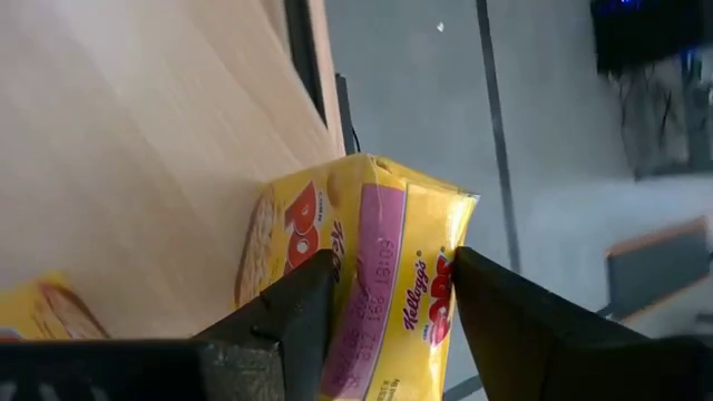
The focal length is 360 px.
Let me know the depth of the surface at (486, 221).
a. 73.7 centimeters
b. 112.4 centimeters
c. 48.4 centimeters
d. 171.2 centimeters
d. 171.2 centimeters
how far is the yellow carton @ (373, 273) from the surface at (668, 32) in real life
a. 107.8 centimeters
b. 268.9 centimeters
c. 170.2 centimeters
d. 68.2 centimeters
b. 268.9 centimeters
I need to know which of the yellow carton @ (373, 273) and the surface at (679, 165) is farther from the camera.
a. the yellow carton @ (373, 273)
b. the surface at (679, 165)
b. the surface at (679, 165)
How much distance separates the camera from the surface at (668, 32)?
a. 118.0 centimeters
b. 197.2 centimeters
b. 197.2 centimeters
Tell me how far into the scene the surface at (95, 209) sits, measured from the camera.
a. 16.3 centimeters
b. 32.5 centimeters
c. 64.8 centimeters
a. 16.3 centimeters
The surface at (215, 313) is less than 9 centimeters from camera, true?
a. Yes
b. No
b. No
